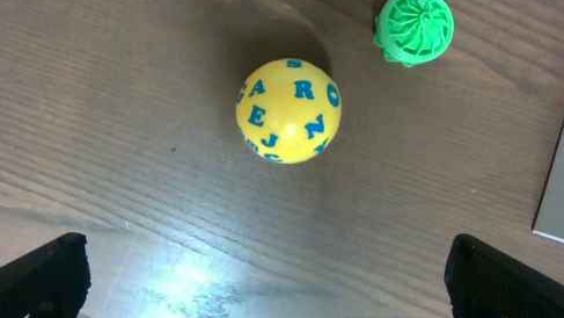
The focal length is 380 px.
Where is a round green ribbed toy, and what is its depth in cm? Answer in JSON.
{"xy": [415, 22], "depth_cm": 25.5}
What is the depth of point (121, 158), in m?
0.270
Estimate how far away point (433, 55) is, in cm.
25.9
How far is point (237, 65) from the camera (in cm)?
27.7
